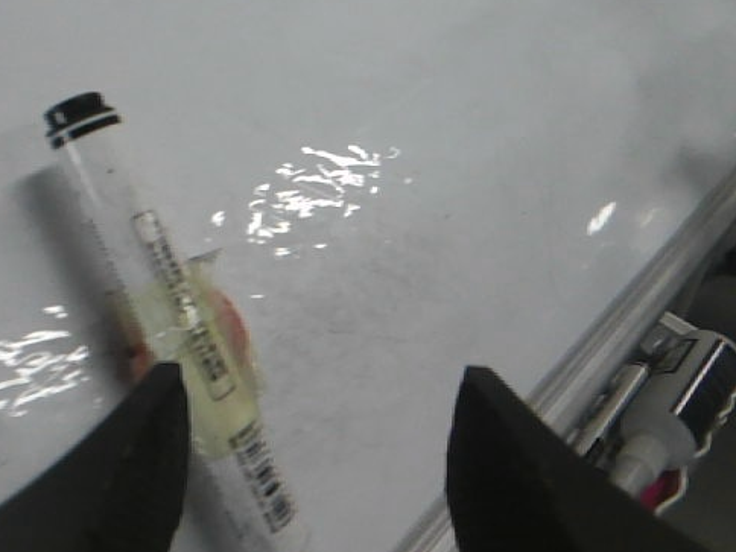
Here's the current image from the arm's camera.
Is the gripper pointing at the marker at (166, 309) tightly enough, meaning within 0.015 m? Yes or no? no
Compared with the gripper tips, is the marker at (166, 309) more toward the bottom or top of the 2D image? top
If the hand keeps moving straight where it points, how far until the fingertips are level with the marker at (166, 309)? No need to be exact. roughly 5 cm
